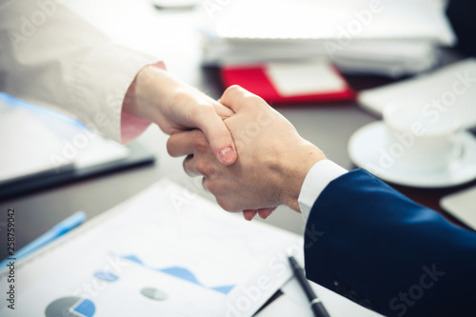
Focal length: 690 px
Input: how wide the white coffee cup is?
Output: Around 0.100 m across.
